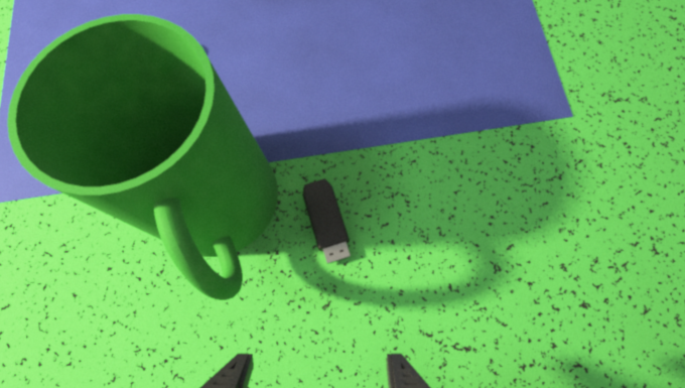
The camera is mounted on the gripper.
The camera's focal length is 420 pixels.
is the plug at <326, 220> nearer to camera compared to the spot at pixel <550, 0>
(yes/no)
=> Yes.
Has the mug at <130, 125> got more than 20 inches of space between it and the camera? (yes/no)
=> No.
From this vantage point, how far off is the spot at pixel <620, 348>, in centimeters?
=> It's 22.1 centimeters away.
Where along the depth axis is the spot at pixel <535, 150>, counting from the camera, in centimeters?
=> Close to 26.2 centimeters.
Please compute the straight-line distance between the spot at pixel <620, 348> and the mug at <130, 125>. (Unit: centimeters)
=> It comes to 28.8 centimeters.
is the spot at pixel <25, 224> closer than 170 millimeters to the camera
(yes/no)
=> No.
